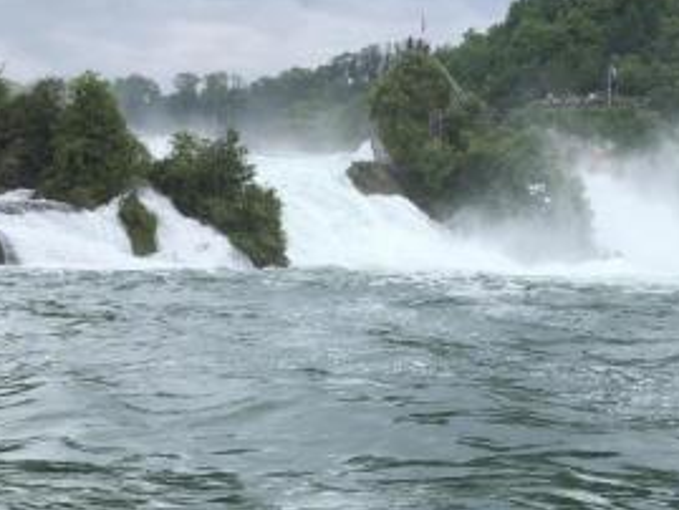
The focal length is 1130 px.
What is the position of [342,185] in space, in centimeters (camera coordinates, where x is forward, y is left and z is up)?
(3902, -9, 237)

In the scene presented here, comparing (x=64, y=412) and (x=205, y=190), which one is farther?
(x=205, y=190)

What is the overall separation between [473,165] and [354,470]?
125 feet

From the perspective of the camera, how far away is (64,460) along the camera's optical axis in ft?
21.9

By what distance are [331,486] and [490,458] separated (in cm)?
127

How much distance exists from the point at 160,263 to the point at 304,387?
65.2ft

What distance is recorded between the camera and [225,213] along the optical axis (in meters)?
31.7

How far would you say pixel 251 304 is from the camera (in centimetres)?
1737

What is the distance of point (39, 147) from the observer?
3379cm

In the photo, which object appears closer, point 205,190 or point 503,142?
point 205,190

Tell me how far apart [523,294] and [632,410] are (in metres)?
13.1

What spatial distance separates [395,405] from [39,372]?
3.42m

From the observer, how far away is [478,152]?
44177 mm

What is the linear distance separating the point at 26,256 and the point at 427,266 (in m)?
12.5

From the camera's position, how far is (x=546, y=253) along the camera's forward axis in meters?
41.8

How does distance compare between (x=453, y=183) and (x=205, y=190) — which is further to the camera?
(x=453, y=183)

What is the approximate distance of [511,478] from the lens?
6513 millimetres

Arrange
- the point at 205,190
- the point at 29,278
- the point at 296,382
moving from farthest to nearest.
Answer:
the point at 205,190 > the point at 29,278 > the point at 296,382

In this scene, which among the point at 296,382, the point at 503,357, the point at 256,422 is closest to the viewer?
the point at 256,422

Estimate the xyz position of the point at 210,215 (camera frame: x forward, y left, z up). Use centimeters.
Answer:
(3186, 363, 109)

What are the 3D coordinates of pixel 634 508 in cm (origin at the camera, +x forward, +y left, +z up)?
(589, -156, -134)

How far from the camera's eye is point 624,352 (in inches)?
511

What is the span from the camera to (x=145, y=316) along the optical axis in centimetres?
1510
